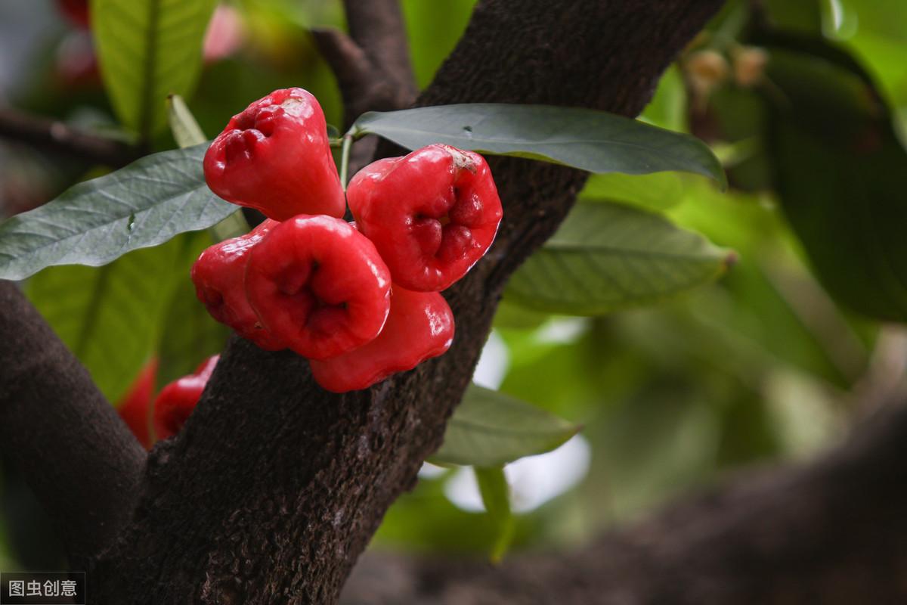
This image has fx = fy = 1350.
[request] More than 7.7 inches wide: is that true of the cluster of red fruit at [334, 257]? Yes or no?
[reply] No.
[request] More than 2.5 inches wide: is that true of the partially hidden red fruit at [428, 213]? Yes or no?
[reply] No.
